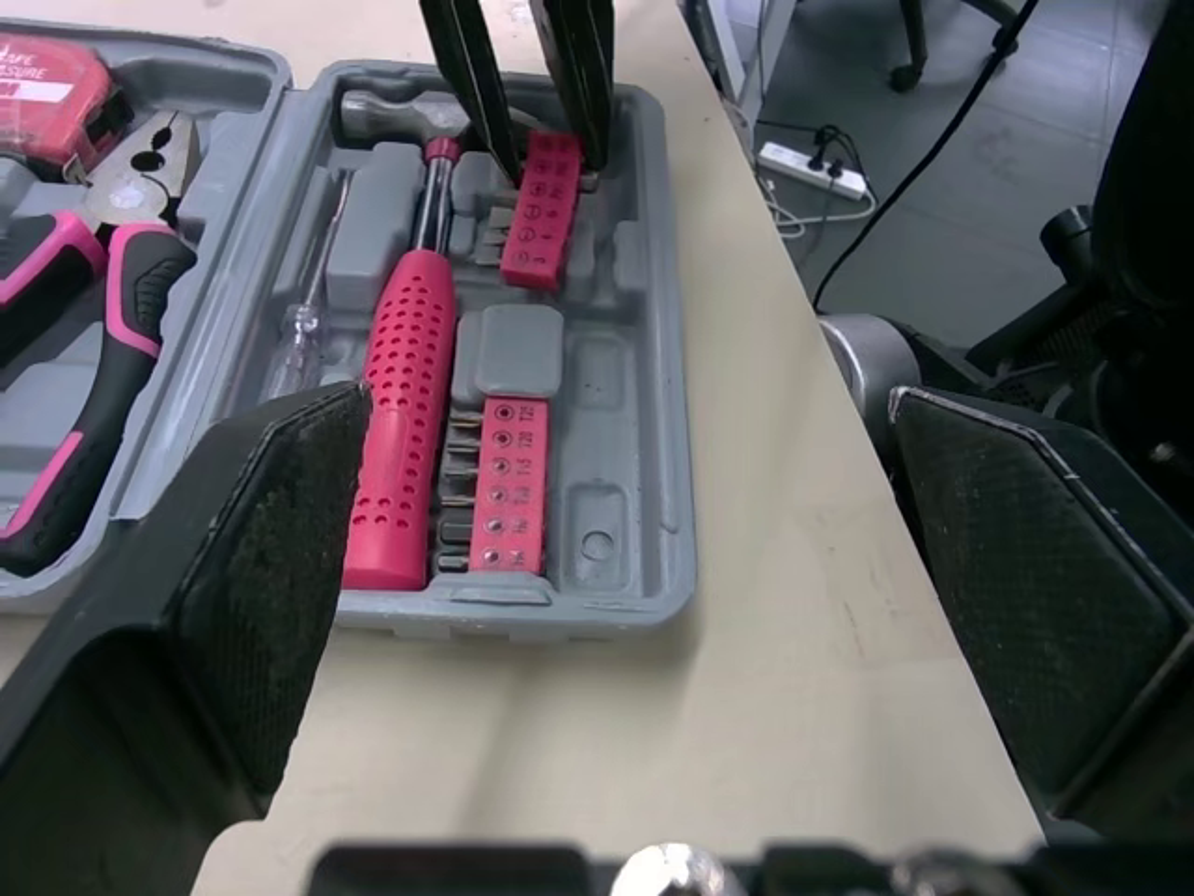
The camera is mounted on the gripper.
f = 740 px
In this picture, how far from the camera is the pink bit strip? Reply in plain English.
The distance from the camera to the pink bit strip is 0.18 m.
